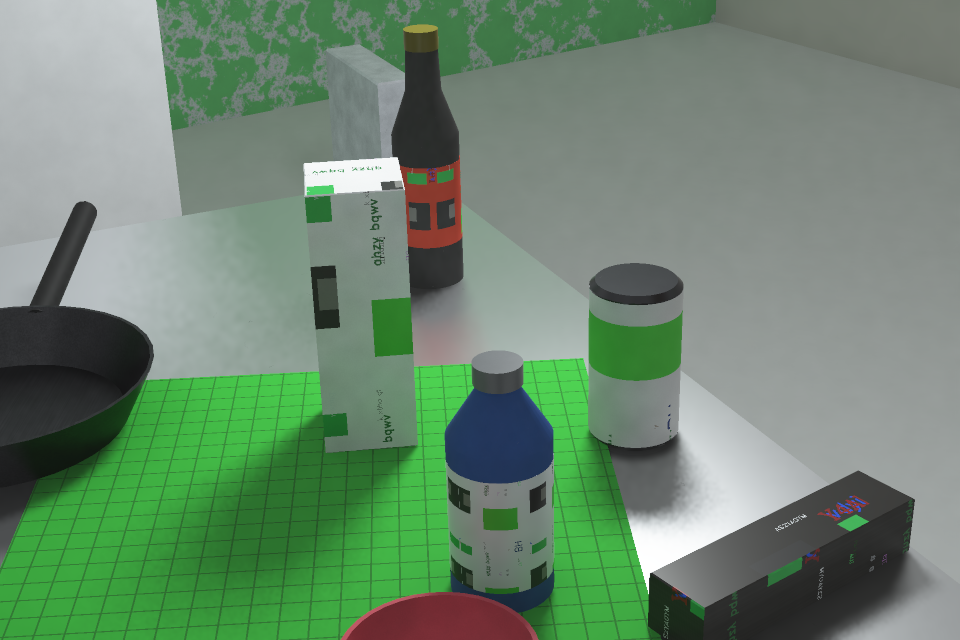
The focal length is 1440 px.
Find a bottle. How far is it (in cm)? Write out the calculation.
Position in the image: (429, 166)
Opposite edges: (419, 25), (432, 288)
Span in the image = √((432 - 419)² + (288 - 25)²) = 263 px
Real span ≈ 23.5 cm
Depth = focal length × real span / span in the image = 1440 × 23.5 / 263 = 128.7 cm
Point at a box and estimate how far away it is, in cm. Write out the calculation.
Position in the image: (781, 562)
Opposite edges: (760, 519), (803, 608)
Span in the image = √((803 - 760)² + (608 - 519)²) = 99 px
Real span ≈ 5.8 cm
Depth = focal length × real span / span in the image = 1440 × 5.8 / 99 = 84.4 cm
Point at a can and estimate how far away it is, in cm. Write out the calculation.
Position in the image: (634, 356)
Opposite edges: (634, 450), (636, 263)
Span in the image = √((636 - 634)² + (450 - 263)²) = 187 px
Real span ≈ 13.3 cm
Depth = focal length × real span / span in the image = 1440 × 13.3 / 187 = 102.4 cm
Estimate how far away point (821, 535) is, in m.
0.862
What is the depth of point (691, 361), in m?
2.761
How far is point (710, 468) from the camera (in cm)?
101.0
